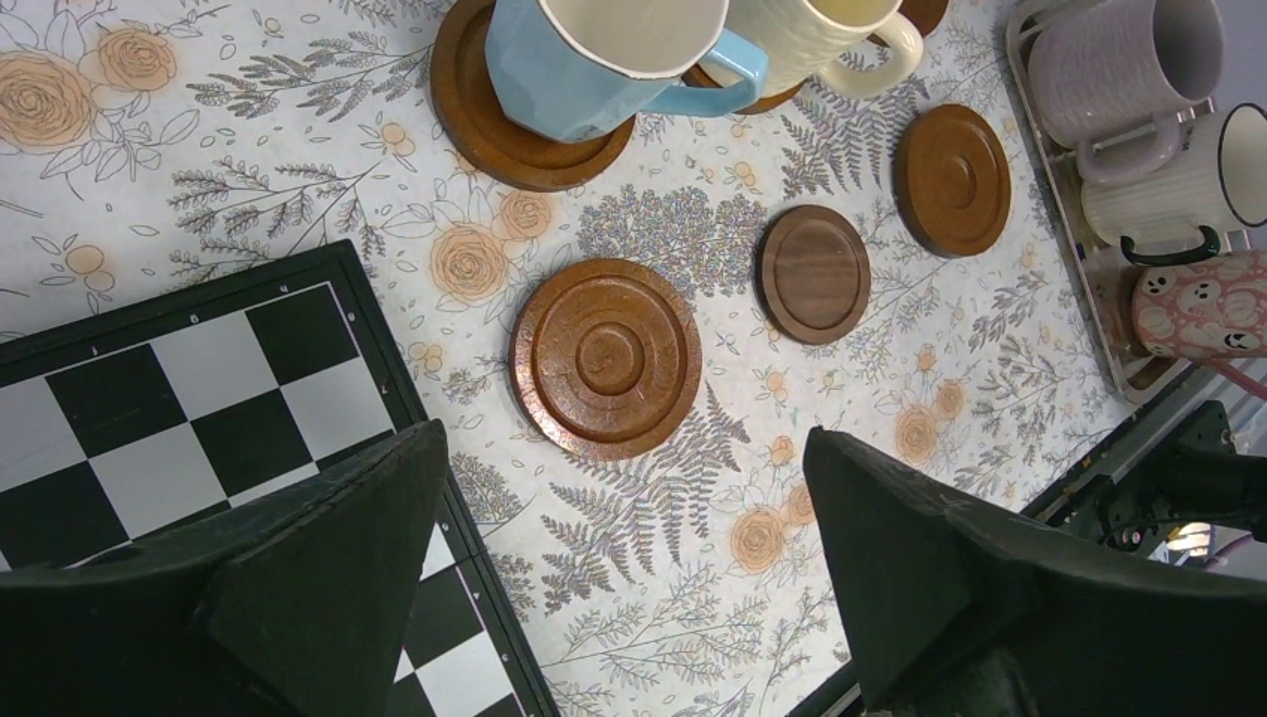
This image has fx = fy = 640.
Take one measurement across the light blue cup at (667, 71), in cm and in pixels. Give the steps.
True span ≈ 12.0 cm
Edges: (490, 71), (765, 71)
Apparent span = 765 − 490 = 275 px
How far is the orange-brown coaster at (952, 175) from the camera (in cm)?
45.4
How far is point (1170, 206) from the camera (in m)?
0.472
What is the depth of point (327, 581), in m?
0.091
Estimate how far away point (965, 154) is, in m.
0.466
